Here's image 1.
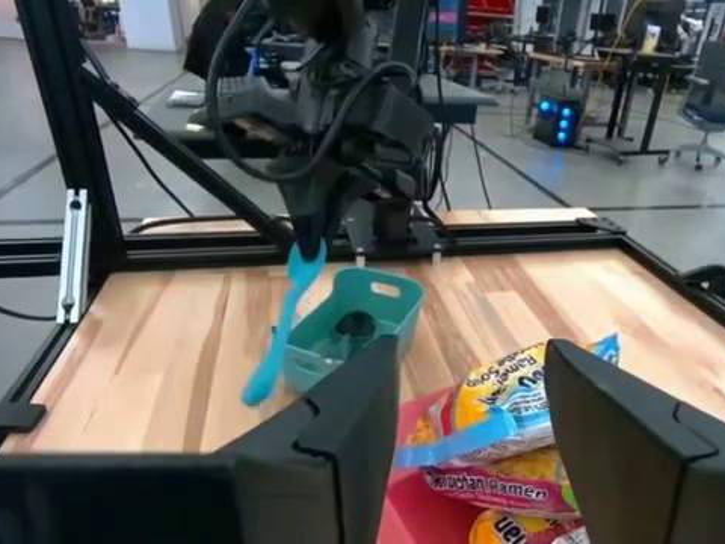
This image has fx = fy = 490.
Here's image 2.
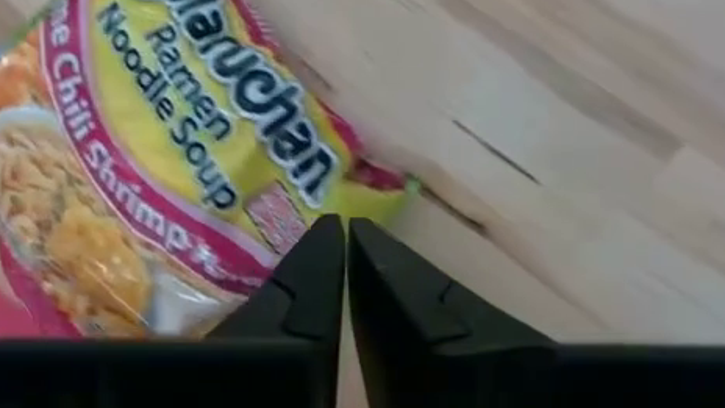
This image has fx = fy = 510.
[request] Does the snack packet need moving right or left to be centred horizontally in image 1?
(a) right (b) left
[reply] (b) left
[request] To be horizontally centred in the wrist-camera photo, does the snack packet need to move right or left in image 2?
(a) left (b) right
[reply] (b) right
